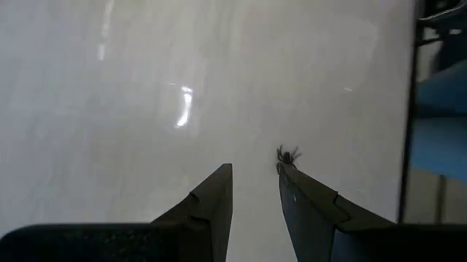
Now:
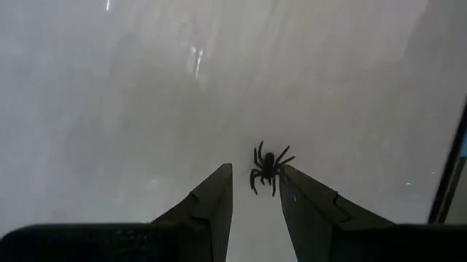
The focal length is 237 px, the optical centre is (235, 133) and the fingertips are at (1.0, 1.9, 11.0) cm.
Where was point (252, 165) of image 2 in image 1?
[276, 160]
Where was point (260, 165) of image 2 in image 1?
[282, 160]
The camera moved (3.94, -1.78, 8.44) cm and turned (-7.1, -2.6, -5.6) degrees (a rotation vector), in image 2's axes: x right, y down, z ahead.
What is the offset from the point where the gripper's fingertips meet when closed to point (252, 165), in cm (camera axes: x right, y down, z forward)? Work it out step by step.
Match in image 1: (276, 160)
Lens distortion: small
With the camera's turn undone = (276, 160) rotated by (7.1, 2.6, 5.6) degrees = (285, 135)
Disparity in x = 285 - 252 = 33 px
Pixels from centre = 285 - 235 = 50 px
Depth = (focal length * move right - pixels from centre * move ahead) / disparity = (237 * 3.94 - 50 * 8.44) / 33 = (933.78 - 422) / 33 = 511.78 / 33 = 15.5 cm
Right of the camera = (x - centre x) * depth / focal length = (252 - 235) * 15.5 / 237 = 1.1 cm
Down from the camera = (y - centre y) * depth / focal length = (165 - 133) * 15.5 / 237 = 2.1 cm
From the fingertips = (right, down, depth) - fingertips = (1.1, 2.1, 15.5) - (1.0, 1.9, 11.0) = (0.1, 0.2, 4.5) cm
Between the fingers? no
